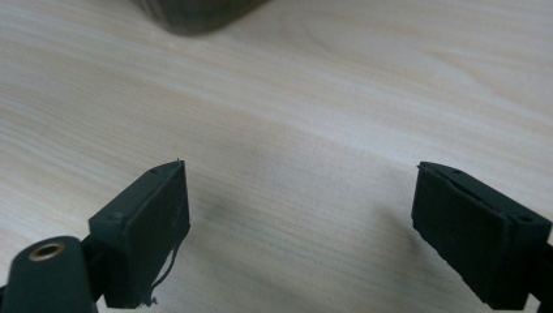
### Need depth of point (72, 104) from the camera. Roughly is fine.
around 137 millimeters

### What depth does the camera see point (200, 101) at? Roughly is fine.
around 137 millimeters

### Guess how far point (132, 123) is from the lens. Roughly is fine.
around 132 millimeters

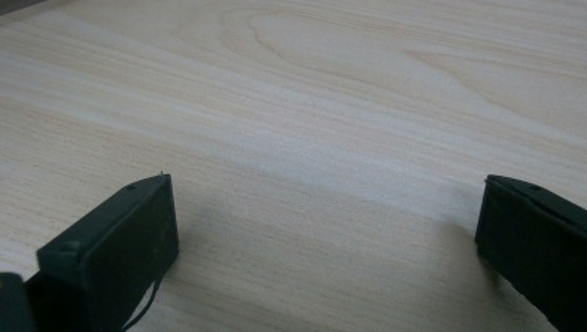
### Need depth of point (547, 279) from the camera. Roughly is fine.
around 65 millimeters

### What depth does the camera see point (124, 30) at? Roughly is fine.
around 145 millimeters

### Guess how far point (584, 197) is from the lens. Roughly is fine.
around 105 millimeters

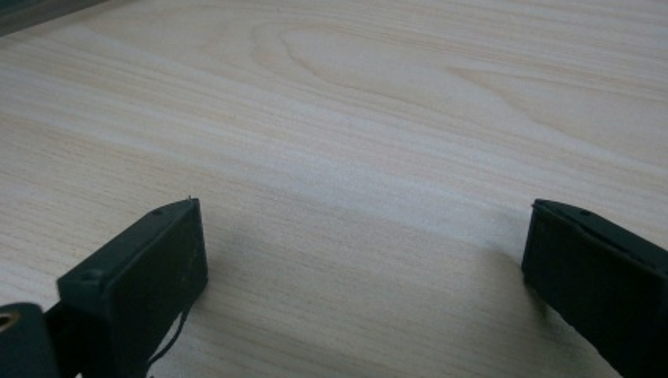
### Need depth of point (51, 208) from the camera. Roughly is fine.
around 110 millimeters

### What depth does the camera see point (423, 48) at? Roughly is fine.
around 142 millimeters

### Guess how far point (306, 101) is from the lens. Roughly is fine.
around 130 millimeters

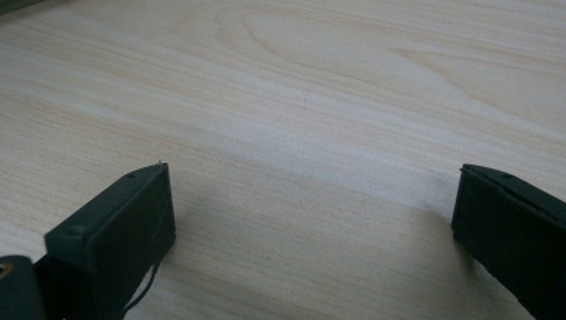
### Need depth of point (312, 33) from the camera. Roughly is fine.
around 142 millimeters

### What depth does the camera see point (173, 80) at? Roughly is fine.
around 130 millimeters

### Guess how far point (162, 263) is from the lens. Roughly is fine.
around 97 millimeters

